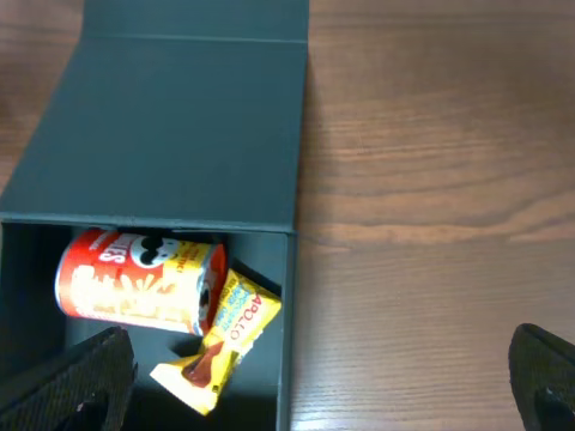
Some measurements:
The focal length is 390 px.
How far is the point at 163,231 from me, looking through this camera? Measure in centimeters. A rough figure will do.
31
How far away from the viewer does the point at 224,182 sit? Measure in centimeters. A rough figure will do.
27
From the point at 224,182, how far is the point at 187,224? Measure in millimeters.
39
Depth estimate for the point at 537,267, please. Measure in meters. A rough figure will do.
0.32
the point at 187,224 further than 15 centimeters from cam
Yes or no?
Yes
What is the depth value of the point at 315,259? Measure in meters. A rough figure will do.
0.33
